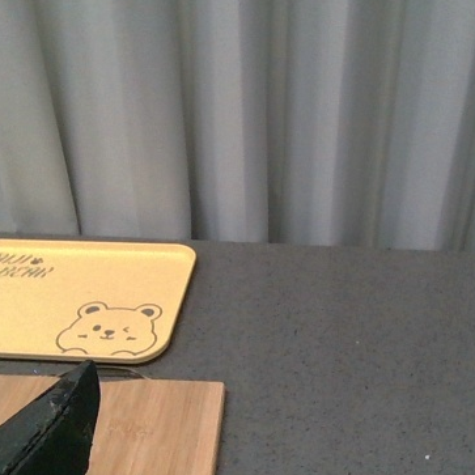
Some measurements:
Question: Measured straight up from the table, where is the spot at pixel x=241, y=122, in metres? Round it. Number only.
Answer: 0.17

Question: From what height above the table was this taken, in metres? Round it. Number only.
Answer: 0.35

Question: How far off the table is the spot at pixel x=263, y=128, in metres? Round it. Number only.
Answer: 0.16

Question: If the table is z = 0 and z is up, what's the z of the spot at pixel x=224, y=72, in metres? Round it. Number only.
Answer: 0.23

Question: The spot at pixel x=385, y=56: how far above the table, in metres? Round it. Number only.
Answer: 0.25

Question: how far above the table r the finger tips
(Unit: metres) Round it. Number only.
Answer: 0.28

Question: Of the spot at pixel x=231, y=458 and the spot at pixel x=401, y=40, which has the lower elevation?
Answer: spot at pixel x=231, y=458

